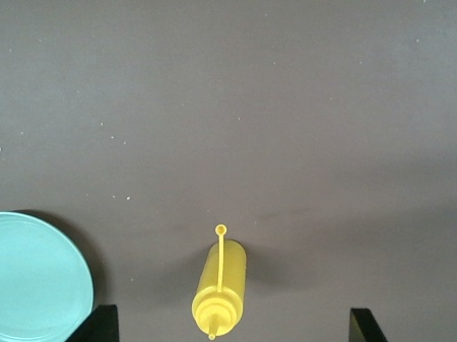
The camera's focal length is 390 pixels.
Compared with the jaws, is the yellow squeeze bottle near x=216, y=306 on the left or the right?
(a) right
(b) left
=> (b)
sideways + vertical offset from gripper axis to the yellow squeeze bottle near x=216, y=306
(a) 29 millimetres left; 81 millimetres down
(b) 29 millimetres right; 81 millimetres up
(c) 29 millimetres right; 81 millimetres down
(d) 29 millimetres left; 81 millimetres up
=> (a)
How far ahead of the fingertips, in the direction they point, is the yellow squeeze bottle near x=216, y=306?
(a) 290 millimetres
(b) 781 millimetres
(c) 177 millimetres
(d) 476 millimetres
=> (c)
